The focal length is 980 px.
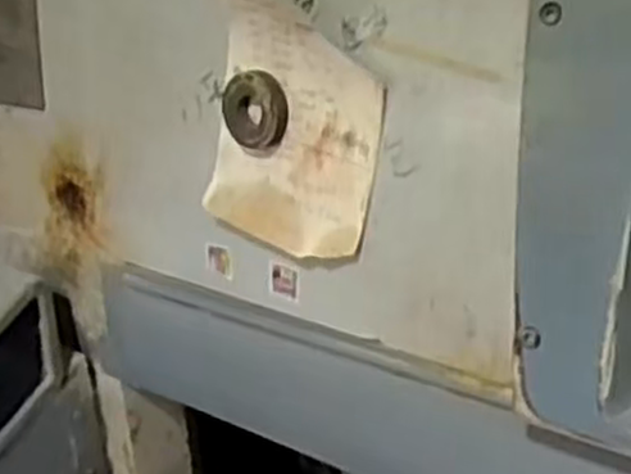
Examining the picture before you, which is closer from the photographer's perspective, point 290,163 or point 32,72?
point 290,163

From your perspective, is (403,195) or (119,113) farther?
(119,113)

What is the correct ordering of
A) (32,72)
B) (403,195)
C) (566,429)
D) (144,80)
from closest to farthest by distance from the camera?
1. (566,429)
2. (403,195)
3. (144,80)
4. (32,72)

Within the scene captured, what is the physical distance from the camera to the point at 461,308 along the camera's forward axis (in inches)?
21.73

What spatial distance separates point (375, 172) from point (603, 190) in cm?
15.7

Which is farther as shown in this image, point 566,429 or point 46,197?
point 46,197

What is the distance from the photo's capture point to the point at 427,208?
1.802ft

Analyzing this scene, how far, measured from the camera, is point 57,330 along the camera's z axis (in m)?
0.785

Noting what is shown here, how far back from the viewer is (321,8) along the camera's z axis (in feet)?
1.832

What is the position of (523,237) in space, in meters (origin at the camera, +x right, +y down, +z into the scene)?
(0.101, 0.000, 0.476)

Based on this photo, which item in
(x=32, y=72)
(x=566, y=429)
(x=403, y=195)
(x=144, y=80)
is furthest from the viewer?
(x=32, y=72)

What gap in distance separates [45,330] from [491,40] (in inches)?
17.60

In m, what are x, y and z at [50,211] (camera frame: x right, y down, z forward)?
(-0.210, -0.020, 0.780)

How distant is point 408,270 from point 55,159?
329mm

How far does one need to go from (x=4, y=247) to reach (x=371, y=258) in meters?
0.395

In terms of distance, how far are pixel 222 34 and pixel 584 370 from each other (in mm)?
302

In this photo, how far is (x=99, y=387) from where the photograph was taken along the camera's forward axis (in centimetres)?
82.7

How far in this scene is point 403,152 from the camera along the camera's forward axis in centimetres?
55.0

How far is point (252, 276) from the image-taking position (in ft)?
2.148

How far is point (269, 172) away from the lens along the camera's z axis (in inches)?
24.20

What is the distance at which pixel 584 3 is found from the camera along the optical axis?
431mm

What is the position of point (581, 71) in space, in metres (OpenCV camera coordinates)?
(0.119, -0.074, 0.438)

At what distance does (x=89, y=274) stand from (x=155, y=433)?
0.165m
